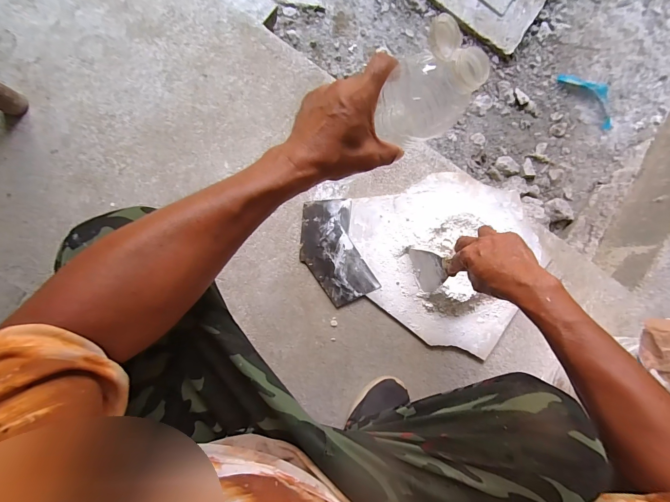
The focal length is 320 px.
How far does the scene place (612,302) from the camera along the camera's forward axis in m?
0.722

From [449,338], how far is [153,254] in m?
0.591

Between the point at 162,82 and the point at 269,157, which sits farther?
the point at 162,82

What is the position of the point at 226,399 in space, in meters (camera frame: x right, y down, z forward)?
(-0.117, 0.160, 0.343)

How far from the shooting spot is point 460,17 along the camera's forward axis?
3.017 ft

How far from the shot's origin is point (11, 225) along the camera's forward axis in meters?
0.575

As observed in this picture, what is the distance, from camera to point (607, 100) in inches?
38.26

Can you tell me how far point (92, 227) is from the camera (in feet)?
0.972

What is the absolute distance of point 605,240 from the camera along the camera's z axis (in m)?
0.895

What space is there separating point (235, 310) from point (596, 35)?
131.9 centimetres

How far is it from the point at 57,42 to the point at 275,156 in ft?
2.056

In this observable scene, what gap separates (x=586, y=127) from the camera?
0.979 m

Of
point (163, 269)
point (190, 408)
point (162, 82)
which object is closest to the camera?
point (163, 269)

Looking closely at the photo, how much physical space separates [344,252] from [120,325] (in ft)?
1.440

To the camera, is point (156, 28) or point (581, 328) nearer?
point (581, 328)

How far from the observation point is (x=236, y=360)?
31.8 cm

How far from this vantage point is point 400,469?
32.1 cm

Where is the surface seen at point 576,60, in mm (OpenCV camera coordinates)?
(746, -590, 983)

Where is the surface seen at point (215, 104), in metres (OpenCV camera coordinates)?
(-0.234, -0.288, 0.626)

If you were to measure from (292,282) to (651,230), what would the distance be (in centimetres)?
90.1

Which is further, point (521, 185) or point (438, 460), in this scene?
point (521, 185)

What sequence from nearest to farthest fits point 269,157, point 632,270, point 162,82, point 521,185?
point 269,157
point 162,82
point 632,270
point 521,185

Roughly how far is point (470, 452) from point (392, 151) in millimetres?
306
